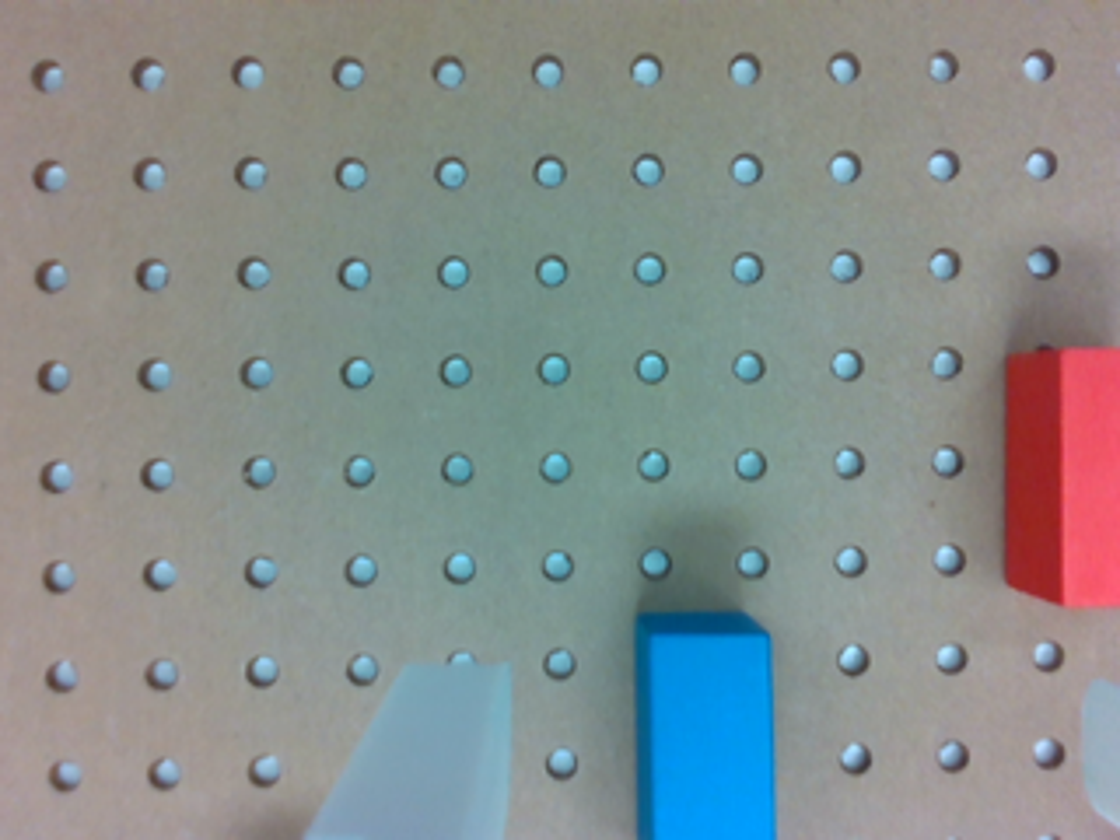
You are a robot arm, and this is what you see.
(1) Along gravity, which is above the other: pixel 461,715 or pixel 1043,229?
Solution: pixel 461,715
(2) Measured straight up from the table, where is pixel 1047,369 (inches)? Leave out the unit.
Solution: 0.9
